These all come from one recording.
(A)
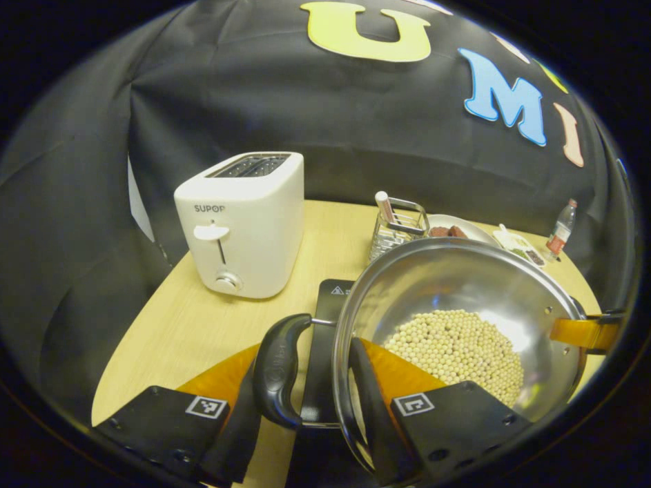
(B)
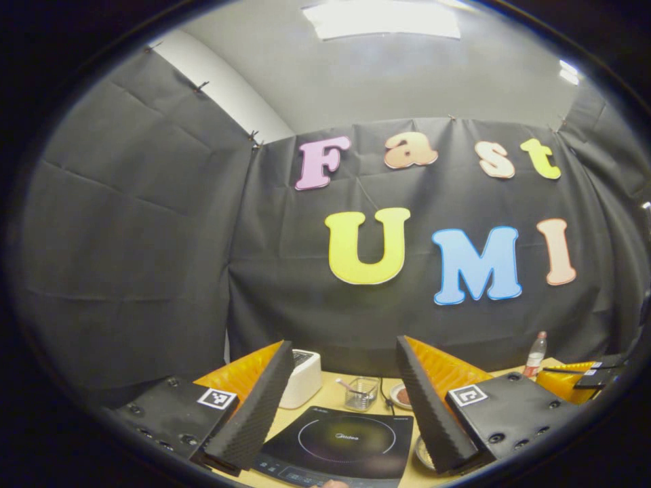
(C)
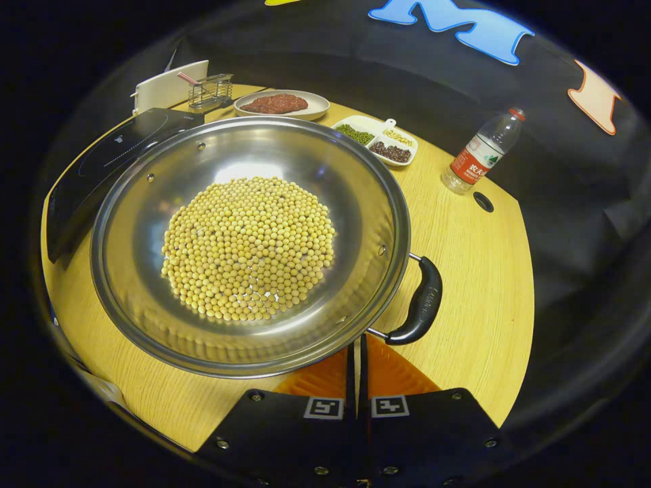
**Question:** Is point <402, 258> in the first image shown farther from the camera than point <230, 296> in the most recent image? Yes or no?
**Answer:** Yes.

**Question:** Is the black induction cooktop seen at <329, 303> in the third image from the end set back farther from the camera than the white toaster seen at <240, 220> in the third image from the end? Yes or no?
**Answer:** Yes.

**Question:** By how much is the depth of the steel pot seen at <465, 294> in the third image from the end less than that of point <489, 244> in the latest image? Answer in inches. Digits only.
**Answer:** 1.6

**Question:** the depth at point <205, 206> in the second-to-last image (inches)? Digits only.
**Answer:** 38.1

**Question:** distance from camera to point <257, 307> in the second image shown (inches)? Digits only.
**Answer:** 37.8

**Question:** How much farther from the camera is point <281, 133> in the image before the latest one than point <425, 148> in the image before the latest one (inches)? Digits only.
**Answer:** 61.8

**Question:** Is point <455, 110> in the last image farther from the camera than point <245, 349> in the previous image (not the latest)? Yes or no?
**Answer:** No.

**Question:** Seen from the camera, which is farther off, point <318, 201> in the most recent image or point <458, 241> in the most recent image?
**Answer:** point <458, 241> in the most recent image

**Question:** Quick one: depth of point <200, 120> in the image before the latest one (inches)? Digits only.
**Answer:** 36.8

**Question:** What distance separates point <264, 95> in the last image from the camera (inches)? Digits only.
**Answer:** 15.5

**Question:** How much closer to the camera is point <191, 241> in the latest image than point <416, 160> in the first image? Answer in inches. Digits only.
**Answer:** 12.8

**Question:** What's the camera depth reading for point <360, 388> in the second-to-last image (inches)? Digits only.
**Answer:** 21.5

